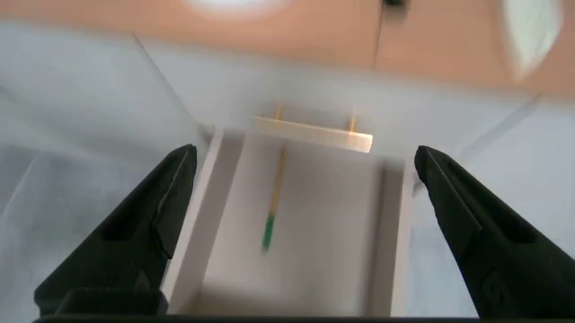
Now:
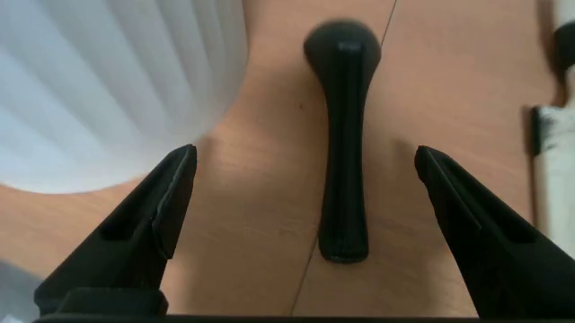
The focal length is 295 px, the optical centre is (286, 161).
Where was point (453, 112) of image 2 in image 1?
out of view
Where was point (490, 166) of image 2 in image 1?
out of view
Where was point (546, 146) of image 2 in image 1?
out of view
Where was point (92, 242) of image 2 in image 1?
on the gripper
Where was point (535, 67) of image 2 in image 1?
out of view
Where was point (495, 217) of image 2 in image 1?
on the gripper
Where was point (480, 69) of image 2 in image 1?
out of view
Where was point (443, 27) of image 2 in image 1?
out of view
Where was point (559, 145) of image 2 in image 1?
out of view
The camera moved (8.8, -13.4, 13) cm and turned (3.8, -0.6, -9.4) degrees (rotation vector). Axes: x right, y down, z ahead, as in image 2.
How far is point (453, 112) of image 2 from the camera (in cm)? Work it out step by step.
Match in image 1: out of view, so can't triangulate
Depth ≈ 16.1 cm
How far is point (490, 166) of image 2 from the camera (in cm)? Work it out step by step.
Match in image 1: out of view, so can't triangulate
Depth ≈ 14.6 cm
